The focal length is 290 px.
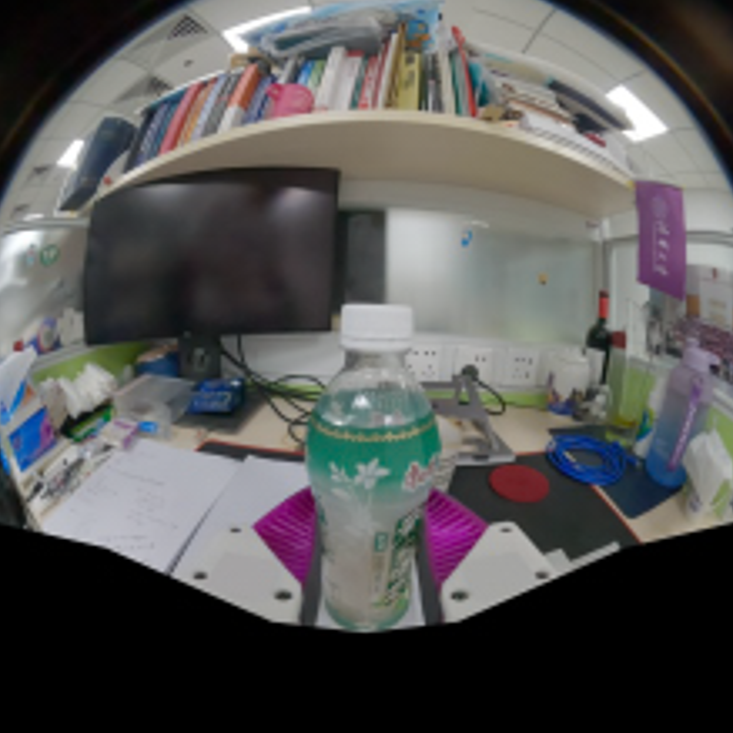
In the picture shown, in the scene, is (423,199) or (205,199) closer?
(205,199)

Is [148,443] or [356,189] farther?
[356,189]

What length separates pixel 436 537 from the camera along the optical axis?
9.5cm

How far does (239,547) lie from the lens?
80 millimetres

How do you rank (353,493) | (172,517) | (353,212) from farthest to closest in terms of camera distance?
(353,212), (172,517), (353,493)

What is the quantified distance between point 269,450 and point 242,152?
1.574 ft

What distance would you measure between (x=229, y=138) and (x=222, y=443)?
0.47m

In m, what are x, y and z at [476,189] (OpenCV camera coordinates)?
(0.232, -0.372, 0.499)

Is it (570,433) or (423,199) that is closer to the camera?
(570,433)

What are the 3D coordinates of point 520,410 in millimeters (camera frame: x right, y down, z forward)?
(336, 94, 572)

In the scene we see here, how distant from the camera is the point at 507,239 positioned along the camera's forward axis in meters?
0.54

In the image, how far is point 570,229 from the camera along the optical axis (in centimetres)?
49.9

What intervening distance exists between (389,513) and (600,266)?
0.77 meters

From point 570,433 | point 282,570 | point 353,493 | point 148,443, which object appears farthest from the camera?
point 570,433

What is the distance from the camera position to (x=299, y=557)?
8.2 centimetres

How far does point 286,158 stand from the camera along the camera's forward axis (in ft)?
1.30

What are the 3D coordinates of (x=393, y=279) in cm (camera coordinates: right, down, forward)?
(5.5, -18.0, 58.7)

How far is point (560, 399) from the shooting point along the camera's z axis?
49.4cm

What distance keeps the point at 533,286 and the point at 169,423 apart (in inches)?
30.71

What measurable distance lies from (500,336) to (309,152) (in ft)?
1.75

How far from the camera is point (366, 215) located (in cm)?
55.3

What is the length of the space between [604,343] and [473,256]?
1.171 feet

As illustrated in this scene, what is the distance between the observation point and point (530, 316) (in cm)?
58.2
